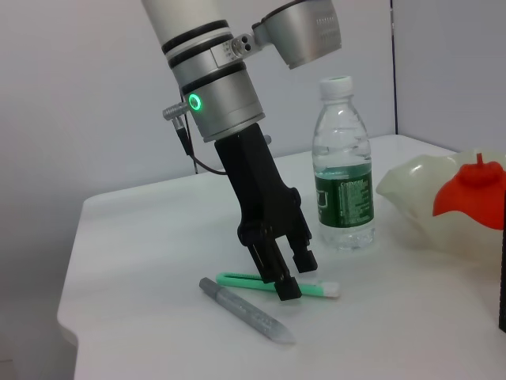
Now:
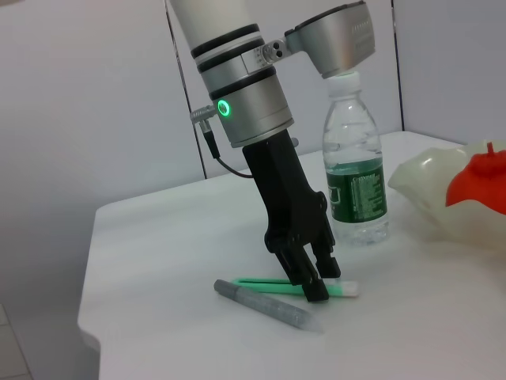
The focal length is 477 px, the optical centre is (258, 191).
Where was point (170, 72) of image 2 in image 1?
[164, 64]
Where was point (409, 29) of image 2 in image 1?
[406, 34]
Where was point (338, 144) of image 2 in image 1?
[327, 148]
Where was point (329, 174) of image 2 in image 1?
[317, 178]
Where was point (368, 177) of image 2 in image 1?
[356, 183]
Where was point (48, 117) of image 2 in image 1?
[38, 104]
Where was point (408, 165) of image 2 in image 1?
[397, 172]
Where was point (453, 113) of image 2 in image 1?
[446, 120]
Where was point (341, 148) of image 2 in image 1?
[330, 152]
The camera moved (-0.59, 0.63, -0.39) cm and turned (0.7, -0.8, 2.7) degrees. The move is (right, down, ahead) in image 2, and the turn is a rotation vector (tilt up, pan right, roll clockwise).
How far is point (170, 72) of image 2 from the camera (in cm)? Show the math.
Same point in image 1: (164, 64)
Lens distortion: small
With the camera's turn undone = (164, 64) rotated by (-0.7, 0.8, -2.7) degrees = (165, 75)
Shift in x = 165 - 170 = -5 px, too small to triangulate
Depth by eye ~ 81.6 cm
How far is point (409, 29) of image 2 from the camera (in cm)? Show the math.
Same point in image 1: (406, 34)
Lens distortion: small
With the camera's turn undone = (406, 34) rotated by (-0.7, 0.8, -2.7) degrees = (405, 33)
Shift in x = 405 - 409 = -4 px, too small to triangulate
Depth by eye ~ 84.7 cm
